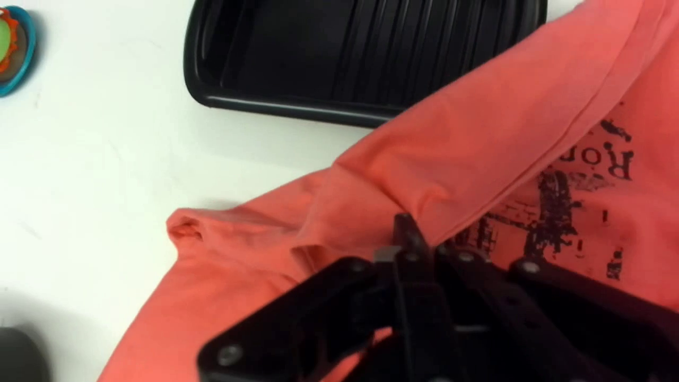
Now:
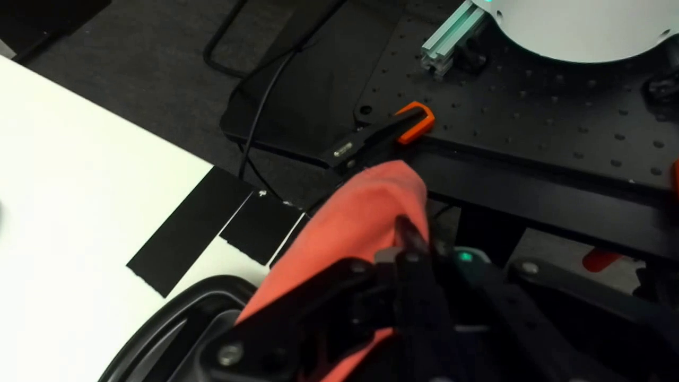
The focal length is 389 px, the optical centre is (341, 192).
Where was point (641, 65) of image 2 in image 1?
out of view
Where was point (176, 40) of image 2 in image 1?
out of view
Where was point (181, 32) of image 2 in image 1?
out of view
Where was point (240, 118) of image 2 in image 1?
out of view
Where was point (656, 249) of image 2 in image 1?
out of view
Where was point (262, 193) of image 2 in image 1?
out of view
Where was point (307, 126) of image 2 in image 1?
out of view
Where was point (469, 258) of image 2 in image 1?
on the gripper
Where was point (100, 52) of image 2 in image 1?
out of view
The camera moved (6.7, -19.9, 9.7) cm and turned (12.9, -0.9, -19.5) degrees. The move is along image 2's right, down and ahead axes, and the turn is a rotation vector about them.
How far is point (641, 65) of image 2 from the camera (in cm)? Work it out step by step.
Same point in image 1: out of view, so can't triangulate
Estimated depth ≈ 32.2 cm
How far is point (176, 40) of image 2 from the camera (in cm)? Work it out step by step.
Same point in image 1: out of view, so can't triangulate
Estimated depth ≈ 172.2 cm
